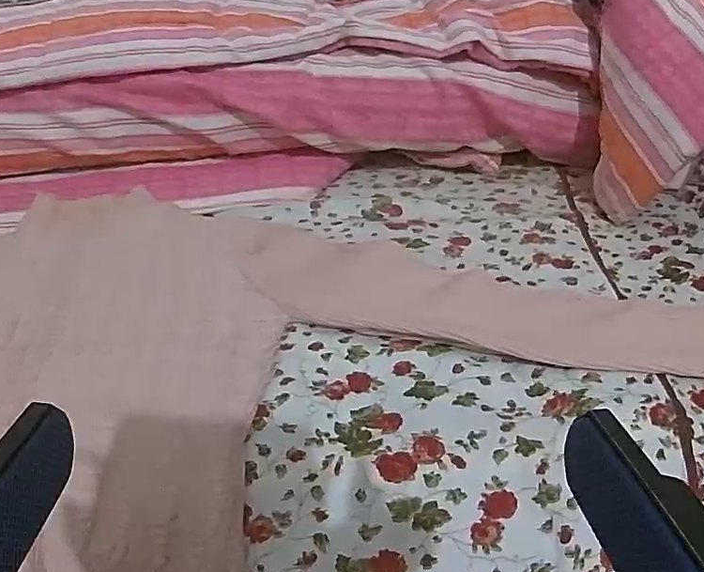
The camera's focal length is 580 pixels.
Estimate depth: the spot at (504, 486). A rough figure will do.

Approx. 31 cm

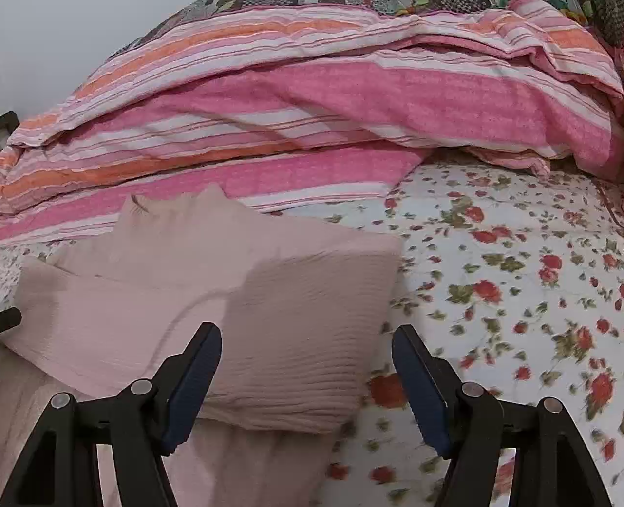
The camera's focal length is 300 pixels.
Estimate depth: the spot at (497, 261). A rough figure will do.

Approx. 19 cm

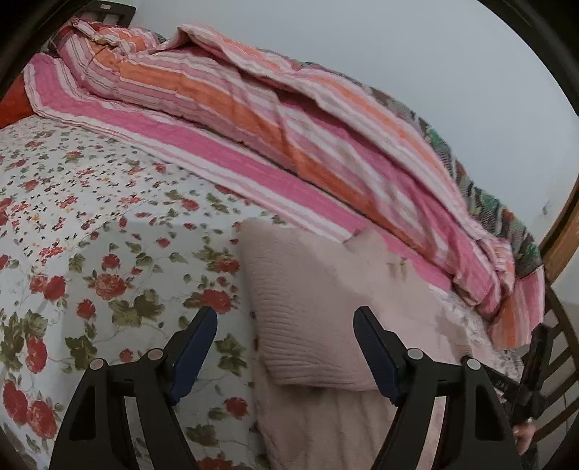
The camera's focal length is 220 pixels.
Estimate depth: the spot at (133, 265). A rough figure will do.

Approx. 13 cm

